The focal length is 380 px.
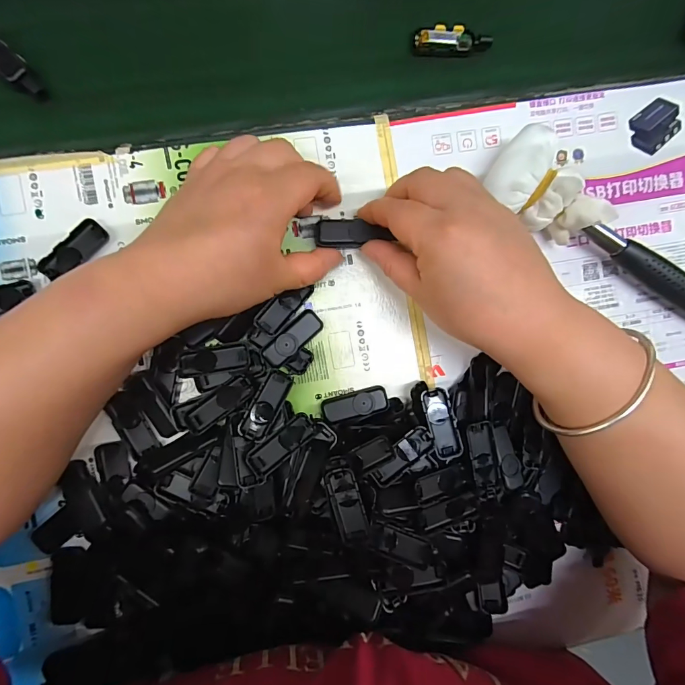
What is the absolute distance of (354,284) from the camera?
26.7cm

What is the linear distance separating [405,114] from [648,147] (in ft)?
0.603

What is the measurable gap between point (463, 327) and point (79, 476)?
0.838 ft

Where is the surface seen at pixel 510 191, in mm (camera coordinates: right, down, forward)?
(109, -98, 246)

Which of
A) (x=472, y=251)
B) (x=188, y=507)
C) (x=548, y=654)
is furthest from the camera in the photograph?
(x=548, y=654)

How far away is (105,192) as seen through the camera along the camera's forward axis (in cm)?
24.9

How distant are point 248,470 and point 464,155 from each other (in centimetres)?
26.2

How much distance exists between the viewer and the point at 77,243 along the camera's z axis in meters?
0.246

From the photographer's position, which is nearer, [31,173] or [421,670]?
[421,670]

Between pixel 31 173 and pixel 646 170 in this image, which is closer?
pixel 31 173

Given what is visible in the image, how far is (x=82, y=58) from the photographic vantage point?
250mm

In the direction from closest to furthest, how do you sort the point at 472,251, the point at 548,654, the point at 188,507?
the point at 472,251 < the point at 188,507 < the point at 548,654

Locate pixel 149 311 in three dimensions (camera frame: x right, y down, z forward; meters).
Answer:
(-0.094, -0.015, 0.185)

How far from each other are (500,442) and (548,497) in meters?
0.048

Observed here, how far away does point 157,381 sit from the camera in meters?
0.253

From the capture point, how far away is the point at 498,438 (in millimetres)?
262

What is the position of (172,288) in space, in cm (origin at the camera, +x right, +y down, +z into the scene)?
(-8.4, -2.7, 18.8)

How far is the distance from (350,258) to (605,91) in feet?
0.731

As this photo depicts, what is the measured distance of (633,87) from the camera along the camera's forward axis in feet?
0.919

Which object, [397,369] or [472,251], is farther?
[397,369]

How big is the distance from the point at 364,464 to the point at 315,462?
3.2cm

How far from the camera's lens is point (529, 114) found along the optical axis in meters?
0.272

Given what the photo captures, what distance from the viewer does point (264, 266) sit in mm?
206
